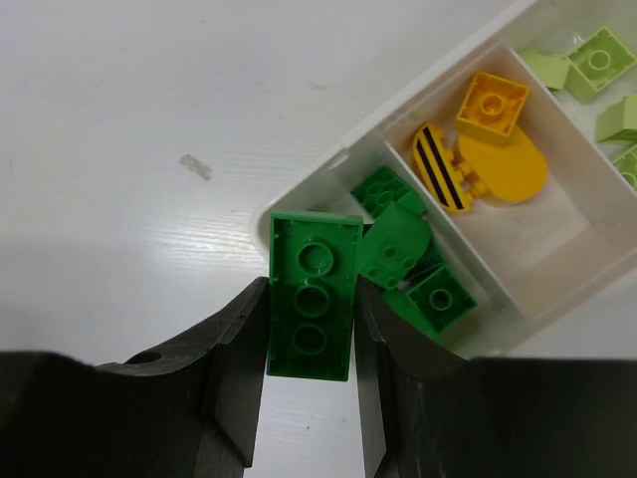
Coming at the yellow lego seen at (x=494, y=102) from the same side as the green brick seen at (x=618, y=121): is that the left or right in the camera image? right
Would sliding the yellow lego seen at (x=494, y=102) a little rightward in the image bring it nearer to the green brick seen at (x=618, y=121)? yes
Assuming they are the same real size, which would fill more of this camera's frame, the green lego seen at (x=313, y=244) or the green brick seen at (x=618, y=121)? the green lego
